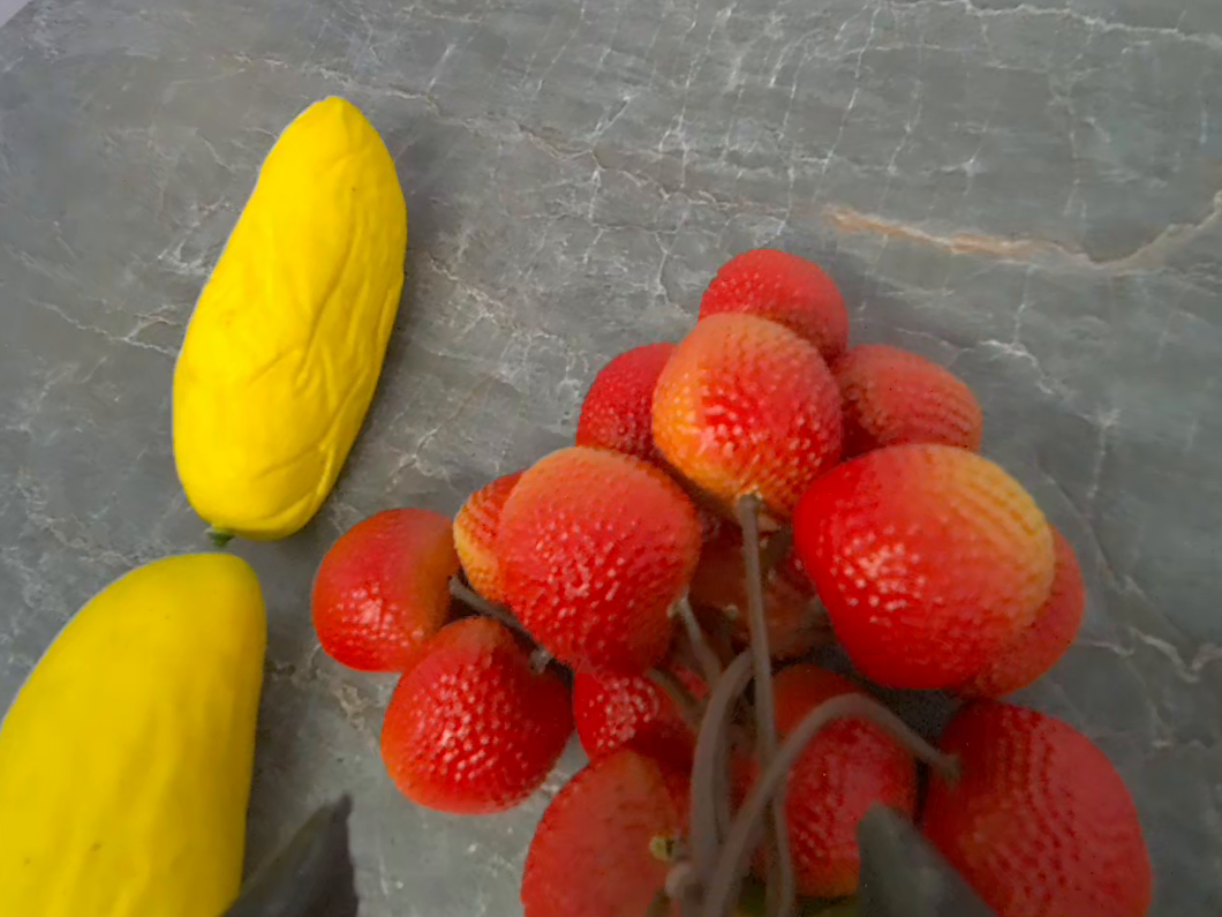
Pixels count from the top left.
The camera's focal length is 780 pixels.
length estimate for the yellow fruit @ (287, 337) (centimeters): 11.9
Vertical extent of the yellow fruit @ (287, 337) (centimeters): 4.9
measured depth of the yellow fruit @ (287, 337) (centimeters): 20.5
